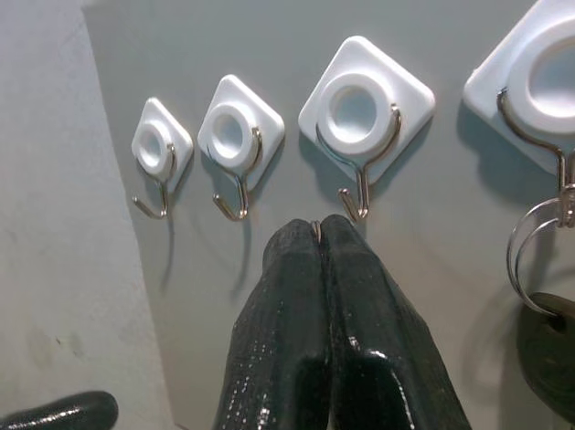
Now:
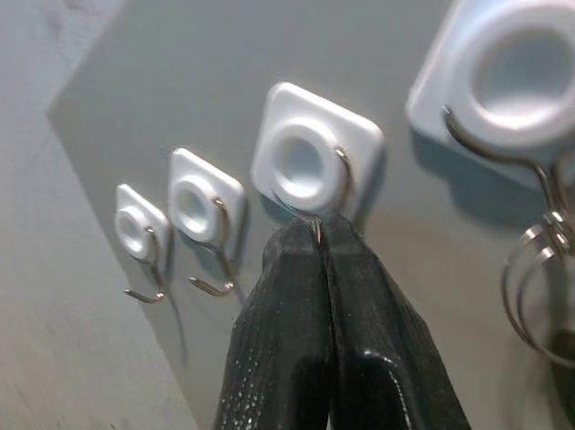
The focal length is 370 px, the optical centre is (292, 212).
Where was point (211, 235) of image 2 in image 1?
[239, 163]
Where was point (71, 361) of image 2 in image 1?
[28, 270]
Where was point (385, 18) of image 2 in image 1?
[470, 1]
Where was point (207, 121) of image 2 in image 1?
[267, 55]
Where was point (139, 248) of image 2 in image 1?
[154, 164]
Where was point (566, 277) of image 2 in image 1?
[554, 248]
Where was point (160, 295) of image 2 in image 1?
[163, 213]
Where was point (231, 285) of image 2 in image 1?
[245, 213]
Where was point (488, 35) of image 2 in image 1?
[559, 34]
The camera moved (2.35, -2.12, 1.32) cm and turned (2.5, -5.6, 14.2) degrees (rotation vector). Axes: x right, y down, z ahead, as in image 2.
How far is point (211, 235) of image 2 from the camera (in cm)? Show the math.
Match in image 1: (239, 163)
Lens distortion: small
Corrected for the turn = (239, 163) rotated by (-2.5, 5.6, -14.2) degrees = (267, 189)
Parallax in x = 267 - 211 = 56 px
Pixels from centre = 267 - 292 = -25 px
Depth = (focal length × move right - pixels from centre × move ahead) / parallax = (370 × 2.35 - (-25) × 1.32) / 56 = (869.5 - (-33)) / 56 = 902.5 / 56 = 16.1 cm
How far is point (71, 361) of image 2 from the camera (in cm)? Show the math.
Match in image 1: (28, 270)
Lens distortion: small
Corrected for the turn = (28, 270) rotated by (-2.5, 5.6, -14.2) degrees = (99, 338)
Parallax in x = 99 - 71 = 28 px
Pixels from centre = 99 - 292 = -193 px
Depth = (focal length × move right - pixels from centre × move ahead) / parallax = (370 × 2.35 - (-193) × 1.32) / 28 = (869.5 - (-254.76)) / 28 = 1124.26 / 28 = 40.2 cm
